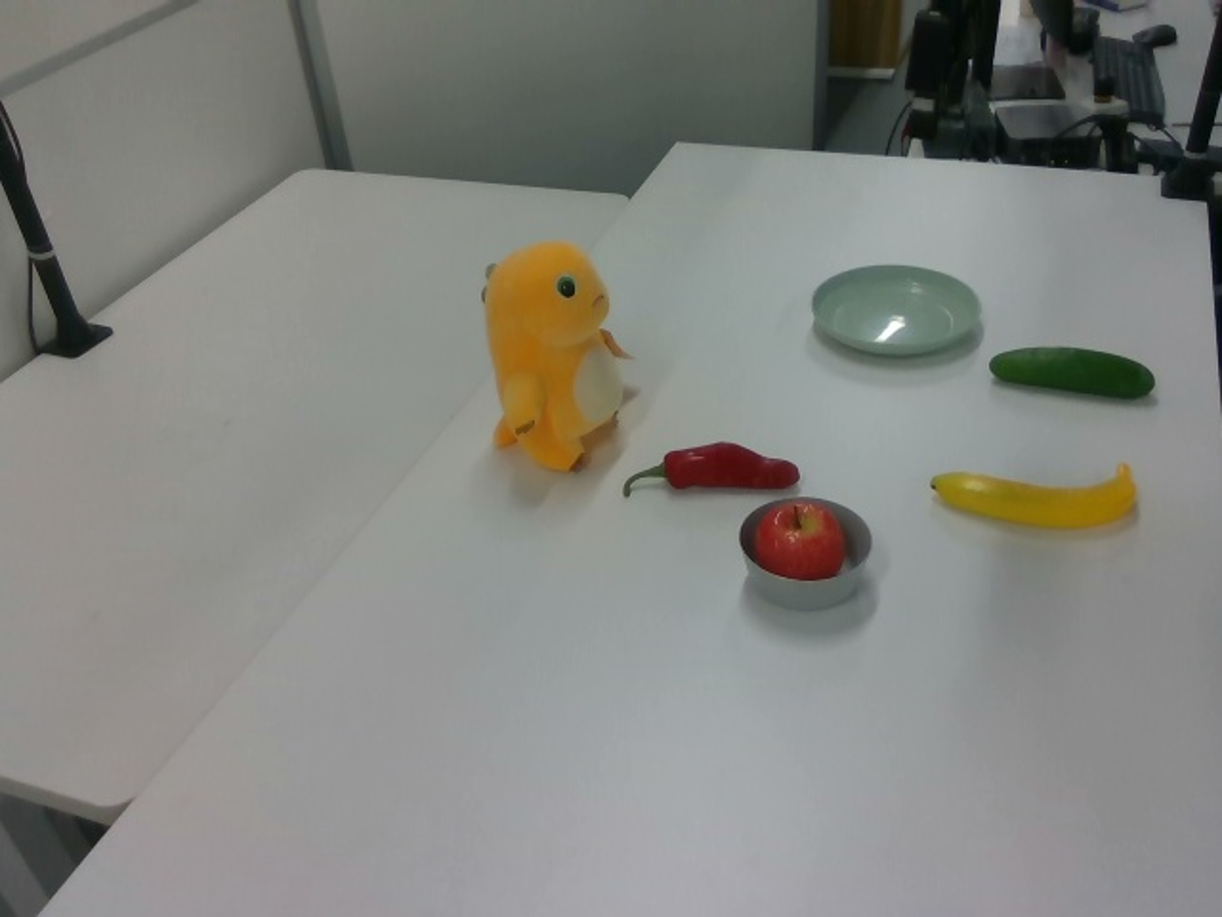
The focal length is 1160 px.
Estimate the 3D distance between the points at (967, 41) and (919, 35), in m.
0.105
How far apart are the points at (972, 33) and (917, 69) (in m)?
0.076
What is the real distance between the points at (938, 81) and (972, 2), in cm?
9.7
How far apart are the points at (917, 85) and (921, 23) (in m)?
0.045
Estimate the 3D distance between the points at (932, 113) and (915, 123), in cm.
1.5
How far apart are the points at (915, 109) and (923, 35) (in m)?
0.064
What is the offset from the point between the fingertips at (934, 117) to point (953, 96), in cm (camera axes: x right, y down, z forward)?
2.4, -2.6, 2.6
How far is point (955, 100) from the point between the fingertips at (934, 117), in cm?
4.4
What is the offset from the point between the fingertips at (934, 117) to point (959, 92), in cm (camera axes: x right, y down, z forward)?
2.8, -2.8, 2.2
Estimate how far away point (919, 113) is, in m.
0.943
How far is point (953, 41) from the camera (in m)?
0.929
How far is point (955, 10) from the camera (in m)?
0.907
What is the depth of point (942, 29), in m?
0.887
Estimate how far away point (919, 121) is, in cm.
94.8
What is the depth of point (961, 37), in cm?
92.2
